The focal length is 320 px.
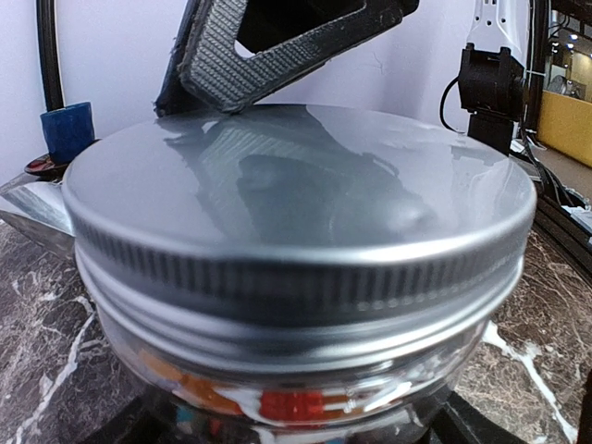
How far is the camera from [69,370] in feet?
0.393

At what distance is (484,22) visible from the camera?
0.904 feet

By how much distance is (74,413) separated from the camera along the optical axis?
10.0 cm

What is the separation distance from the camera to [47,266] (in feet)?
0.633

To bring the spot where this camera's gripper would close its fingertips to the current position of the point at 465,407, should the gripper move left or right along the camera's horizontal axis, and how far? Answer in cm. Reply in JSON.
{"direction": "right", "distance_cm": 4.2}

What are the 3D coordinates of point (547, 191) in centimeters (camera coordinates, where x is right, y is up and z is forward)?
(32.1, 4.0, 30.2)

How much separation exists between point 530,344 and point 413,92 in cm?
53.5

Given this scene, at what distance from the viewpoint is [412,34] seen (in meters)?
0.488

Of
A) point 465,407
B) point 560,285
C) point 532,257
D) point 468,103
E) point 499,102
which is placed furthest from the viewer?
point 468,103

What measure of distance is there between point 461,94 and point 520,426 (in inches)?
14.20

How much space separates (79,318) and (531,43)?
0.833 m

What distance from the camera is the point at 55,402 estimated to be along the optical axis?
102 millimetres

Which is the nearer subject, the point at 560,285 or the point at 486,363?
the point at 486,363

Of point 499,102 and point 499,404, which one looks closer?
point 499,404

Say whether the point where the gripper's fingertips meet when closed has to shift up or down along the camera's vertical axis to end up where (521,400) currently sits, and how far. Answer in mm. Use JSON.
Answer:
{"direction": "down", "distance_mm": 25}

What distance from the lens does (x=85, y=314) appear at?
0.506ft

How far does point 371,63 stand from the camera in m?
0.518

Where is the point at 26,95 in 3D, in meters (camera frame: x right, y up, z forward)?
(-0.519, 0.253, 0.443)

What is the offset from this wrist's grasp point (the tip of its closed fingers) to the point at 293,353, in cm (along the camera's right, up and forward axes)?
(-0.2, 3.5, -4.9)

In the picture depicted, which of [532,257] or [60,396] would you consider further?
[532,257]

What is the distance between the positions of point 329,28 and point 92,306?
0.612 feet

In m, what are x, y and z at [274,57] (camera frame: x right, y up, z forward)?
(-0.004, 0.045, 0.078)

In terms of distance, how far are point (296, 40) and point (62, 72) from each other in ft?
2.334

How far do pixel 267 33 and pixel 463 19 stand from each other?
596mm

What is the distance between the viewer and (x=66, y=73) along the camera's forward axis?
0.515 meters

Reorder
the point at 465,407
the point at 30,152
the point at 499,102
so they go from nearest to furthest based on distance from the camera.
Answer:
1. the point at 465,407
2. the point at 499,102
3. the point at 30,152

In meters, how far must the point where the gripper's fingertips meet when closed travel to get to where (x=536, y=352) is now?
0.130
